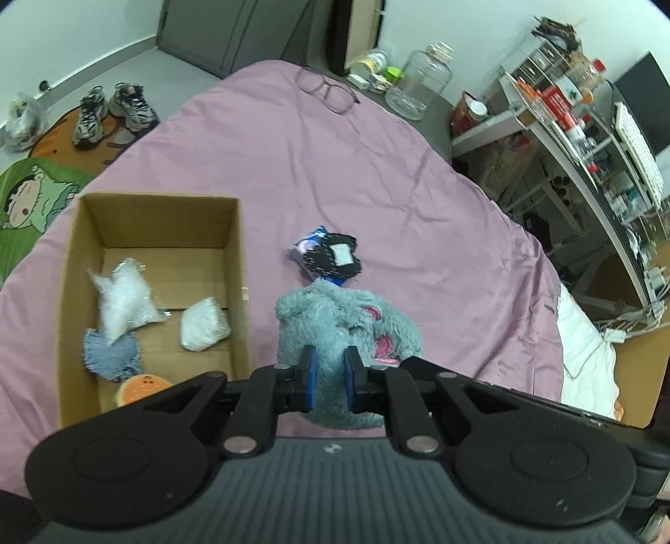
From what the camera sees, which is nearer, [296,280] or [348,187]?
[296,280]

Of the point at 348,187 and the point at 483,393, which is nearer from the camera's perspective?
the point at 483,393

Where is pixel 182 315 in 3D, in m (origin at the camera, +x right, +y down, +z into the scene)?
(-0.146, 0.036, 0.282)

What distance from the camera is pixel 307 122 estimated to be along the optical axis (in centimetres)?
48.3

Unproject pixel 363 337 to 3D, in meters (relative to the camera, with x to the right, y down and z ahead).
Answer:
(0.017, 0.031, 0.163)

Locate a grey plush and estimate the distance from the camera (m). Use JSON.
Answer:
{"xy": [335, 322], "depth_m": 0.166}

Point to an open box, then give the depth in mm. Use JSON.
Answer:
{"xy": [239, 268], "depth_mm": 251}

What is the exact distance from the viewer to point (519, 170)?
0.866m

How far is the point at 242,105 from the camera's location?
1.443ft

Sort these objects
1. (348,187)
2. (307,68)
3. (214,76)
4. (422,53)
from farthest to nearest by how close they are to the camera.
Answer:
(214,76) → (422,53) → (307,68) → (348,187)

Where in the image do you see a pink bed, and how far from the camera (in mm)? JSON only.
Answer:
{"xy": [377, 168], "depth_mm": 514}

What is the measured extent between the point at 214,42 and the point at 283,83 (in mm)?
960

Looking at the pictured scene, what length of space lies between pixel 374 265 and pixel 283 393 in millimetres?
343

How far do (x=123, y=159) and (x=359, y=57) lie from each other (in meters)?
0.747

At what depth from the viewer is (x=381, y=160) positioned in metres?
0.528

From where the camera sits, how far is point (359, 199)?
46.5cm

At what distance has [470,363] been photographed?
1.367 ft

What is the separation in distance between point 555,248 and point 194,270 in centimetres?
123.7

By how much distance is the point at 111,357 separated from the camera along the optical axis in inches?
8.56

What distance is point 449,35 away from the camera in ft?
2.462
